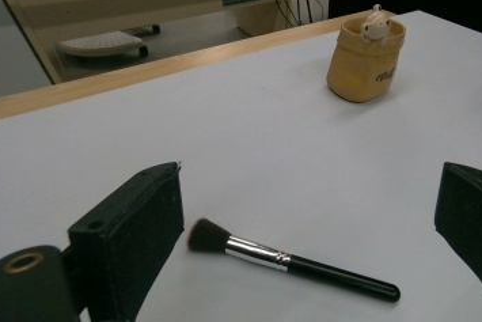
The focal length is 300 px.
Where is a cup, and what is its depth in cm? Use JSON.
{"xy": [364, 60], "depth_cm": 32.1}
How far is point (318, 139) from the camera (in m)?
0.306
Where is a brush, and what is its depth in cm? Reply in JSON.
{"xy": [289, 261], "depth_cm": 19.9}
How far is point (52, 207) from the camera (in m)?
0.235
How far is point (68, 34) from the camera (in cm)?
115.7
